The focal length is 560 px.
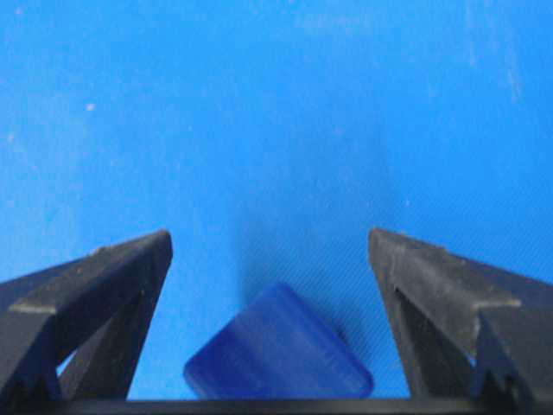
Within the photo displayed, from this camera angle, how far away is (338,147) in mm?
216

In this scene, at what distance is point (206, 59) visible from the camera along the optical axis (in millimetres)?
225

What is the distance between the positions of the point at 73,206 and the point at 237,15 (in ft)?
0.330

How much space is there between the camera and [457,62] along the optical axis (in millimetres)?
218

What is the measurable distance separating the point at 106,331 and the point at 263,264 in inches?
3.50

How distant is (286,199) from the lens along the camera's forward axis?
21.3cm

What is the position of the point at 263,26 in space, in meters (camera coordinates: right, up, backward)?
(-0.004, 0.076, -0.227)

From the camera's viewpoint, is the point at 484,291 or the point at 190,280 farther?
the point at 190,280

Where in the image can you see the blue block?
(279, 356)

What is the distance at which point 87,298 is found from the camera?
0.105 metres

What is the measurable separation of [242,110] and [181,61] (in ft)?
0.107

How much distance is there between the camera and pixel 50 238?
214 millimetres

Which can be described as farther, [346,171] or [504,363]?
[346,171]

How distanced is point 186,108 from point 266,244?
2.48 inches

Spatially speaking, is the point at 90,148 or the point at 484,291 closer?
the point at 484,291

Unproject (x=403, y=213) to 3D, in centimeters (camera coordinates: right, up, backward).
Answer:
(4.8, 0.0, -21.0)

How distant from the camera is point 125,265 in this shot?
0.124 metres

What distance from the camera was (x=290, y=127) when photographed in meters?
0.218
